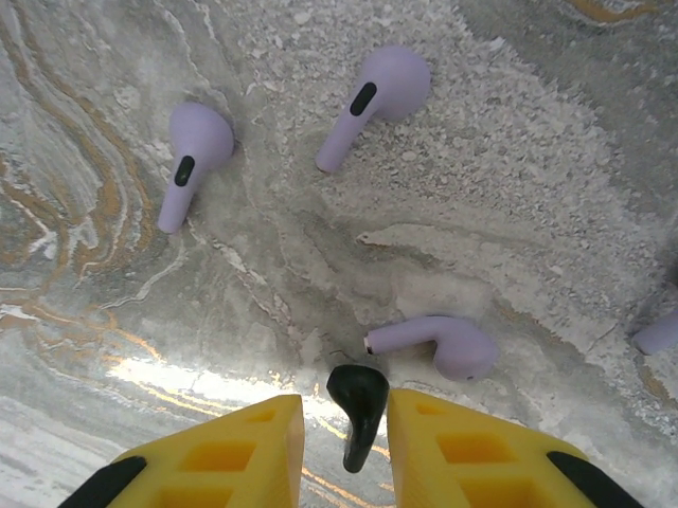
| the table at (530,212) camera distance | 10.4 cm |
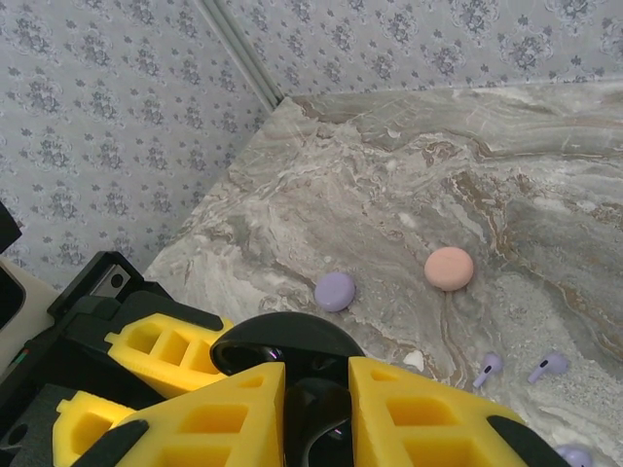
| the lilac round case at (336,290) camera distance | 44.6 cm |
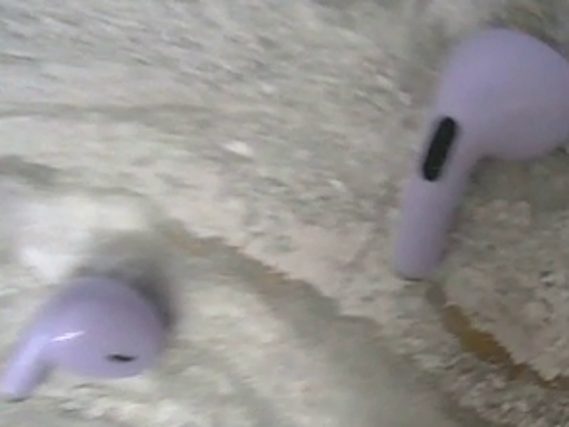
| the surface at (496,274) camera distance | 9.6 cm |
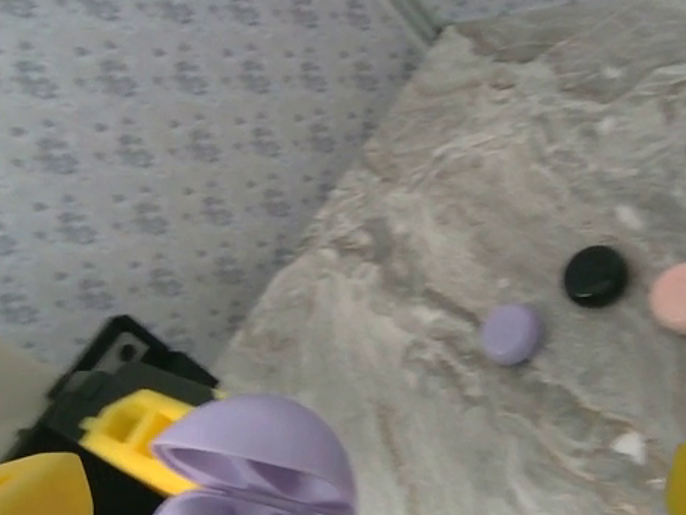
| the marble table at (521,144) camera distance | 58.4 cm |
